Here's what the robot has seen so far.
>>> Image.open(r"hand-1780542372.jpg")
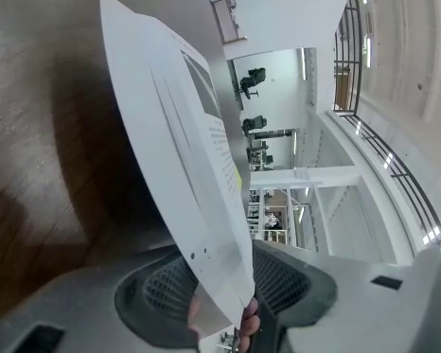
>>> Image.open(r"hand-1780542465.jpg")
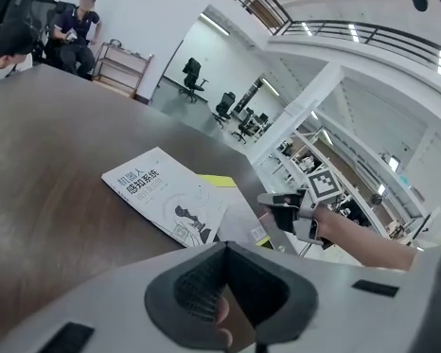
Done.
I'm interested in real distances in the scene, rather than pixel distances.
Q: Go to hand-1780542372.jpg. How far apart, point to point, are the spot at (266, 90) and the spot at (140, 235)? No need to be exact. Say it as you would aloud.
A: five hundred twenty-seven centimetres
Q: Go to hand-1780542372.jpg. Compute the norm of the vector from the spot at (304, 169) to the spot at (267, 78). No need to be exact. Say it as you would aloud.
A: three hundred forty-seven centimetres
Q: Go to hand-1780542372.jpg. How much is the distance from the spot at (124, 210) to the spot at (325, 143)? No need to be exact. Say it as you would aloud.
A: four hundred sixty-seven centimetres
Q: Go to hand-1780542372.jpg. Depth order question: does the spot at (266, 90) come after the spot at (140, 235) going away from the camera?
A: yes
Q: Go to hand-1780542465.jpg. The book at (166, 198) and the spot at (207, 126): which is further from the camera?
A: the spot at (207, 126)
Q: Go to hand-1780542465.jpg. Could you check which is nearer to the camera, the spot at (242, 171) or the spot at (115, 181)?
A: the spot at (115, 181)
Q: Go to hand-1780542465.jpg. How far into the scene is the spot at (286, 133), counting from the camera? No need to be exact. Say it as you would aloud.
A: two hundred ten centimetres
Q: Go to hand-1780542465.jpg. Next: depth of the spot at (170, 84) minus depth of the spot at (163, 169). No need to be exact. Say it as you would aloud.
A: three hundred sixty centimetres
